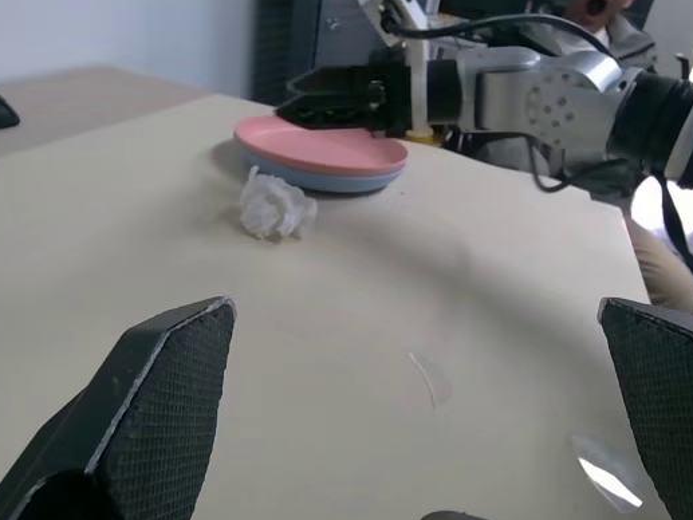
far object pixel 456,221 vs pixel 359,286 - pixel 456,221
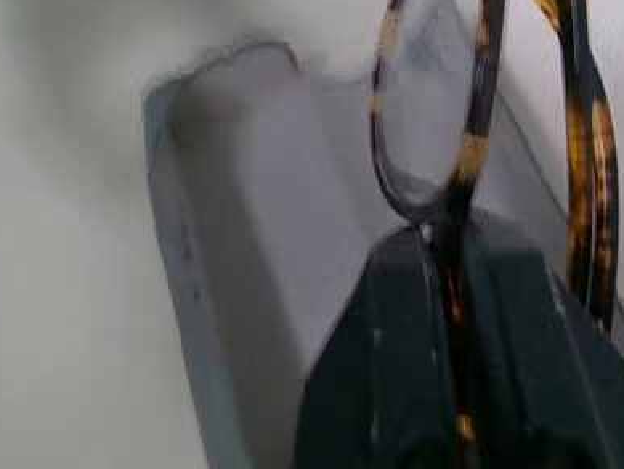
far object pixel 496,248 vs pixel 392,154 - pixel 392,154
